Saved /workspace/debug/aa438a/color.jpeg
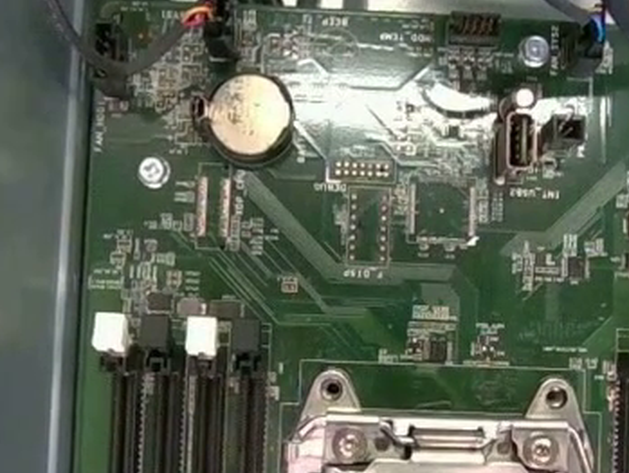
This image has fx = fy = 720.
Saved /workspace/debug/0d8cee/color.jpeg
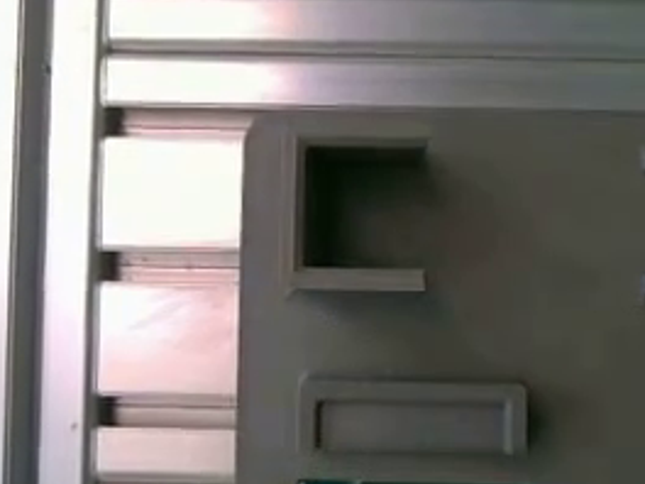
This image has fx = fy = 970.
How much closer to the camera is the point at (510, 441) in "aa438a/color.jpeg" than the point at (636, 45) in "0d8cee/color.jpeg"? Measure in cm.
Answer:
9.9 cm.
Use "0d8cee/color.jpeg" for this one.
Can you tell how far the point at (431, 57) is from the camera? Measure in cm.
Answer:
Roughly 26.8 cm.
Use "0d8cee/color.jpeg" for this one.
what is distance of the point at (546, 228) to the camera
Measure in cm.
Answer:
Roughly 25.9 cm.
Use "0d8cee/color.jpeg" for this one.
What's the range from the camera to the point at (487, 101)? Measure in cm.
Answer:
Roughly 26.7 cm.
